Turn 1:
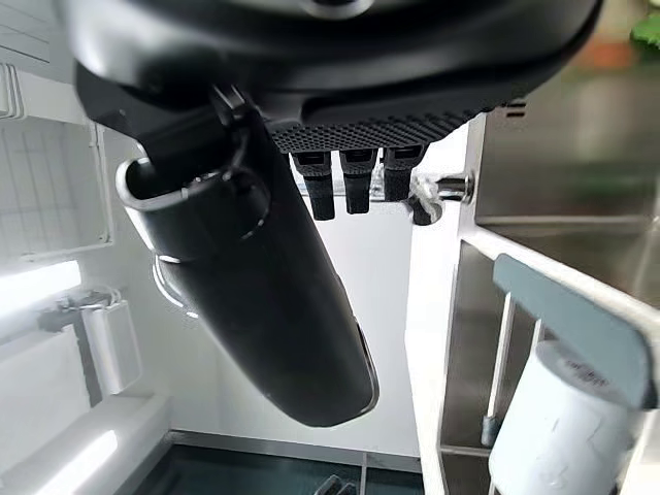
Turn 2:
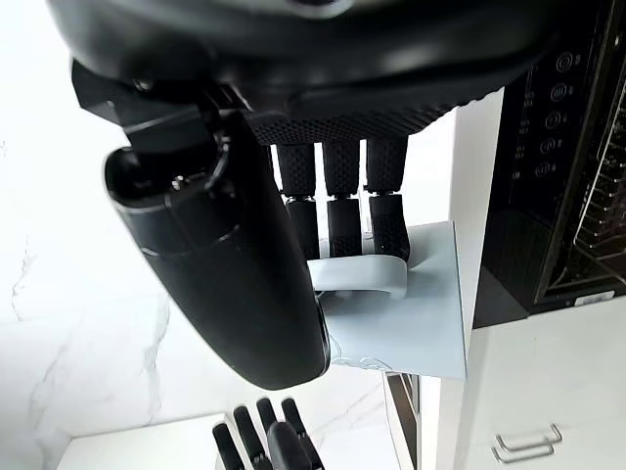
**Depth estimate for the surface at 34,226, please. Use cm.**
approx. 74.0 cm

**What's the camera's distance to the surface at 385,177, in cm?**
approx. 12.9 cm

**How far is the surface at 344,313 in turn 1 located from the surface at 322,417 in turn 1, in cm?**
approx. 3.6 cm

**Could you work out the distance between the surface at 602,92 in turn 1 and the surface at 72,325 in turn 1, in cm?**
approx. 225.6 cm

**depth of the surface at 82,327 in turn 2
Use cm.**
approx. 88.9 cm

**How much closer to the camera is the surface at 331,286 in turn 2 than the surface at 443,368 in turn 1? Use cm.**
34.9 cm

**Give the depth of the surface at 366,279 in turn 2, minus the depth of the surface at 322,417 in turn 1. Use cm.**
3.2 cm

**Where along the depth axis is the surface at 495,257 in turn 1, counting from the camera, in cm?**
approx. 29.0 cm

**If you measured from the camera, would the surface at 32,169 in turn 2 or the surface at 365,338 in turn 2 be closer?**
the surface at 365,338 in turn 2

